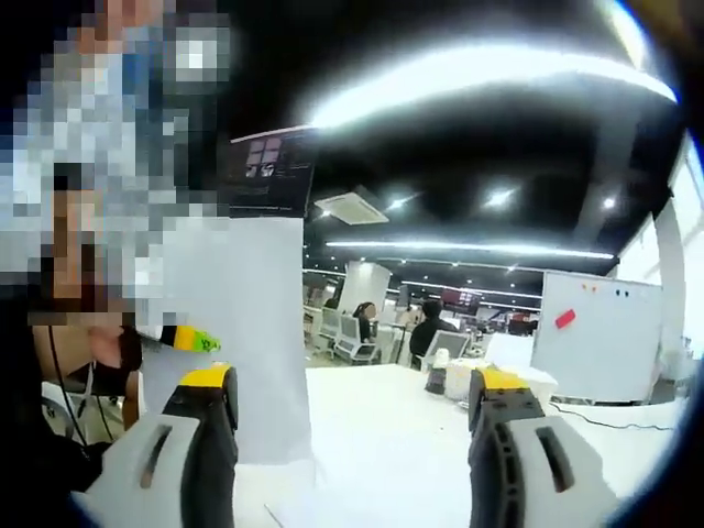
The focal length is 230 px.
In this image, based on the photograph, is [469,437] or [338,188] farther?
[338,188]

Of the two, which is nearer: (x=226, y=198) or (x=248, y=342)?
(x=248, y=342)

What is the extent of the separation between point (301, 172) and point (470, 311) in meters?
3.003

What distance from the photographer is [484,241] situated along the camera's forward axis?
3800 mm

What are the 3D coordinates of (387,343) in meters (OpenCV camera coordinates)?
(0.566, 1.264, 3.667)

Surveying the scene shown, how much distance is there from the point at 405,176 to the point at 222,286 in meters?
3.008

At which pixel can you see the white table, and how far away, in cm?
(374, 429), 42.1 cm

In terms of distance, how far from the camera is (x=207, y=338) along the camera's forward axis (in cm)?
19.2

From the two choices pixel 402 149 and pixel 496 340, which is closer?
pixel 496 340

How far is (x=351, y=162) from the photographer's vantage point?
2818 mm

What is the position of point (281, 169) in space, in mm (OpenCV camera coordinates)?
(-260, -350, 753)

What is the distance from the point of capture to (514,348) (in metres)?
0.808

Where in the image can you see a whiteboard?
(600,336)

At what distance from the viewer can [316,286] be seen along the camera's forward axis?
5.195m

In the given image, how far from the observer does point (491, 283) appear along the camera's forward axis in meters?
4.982

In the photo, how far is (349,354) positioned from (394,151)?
2.642 m

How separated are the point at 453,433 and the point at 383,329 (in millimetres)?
3283

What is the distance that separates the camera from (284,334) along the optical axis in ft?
0.748

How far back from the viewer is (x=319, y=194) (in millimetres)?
3629
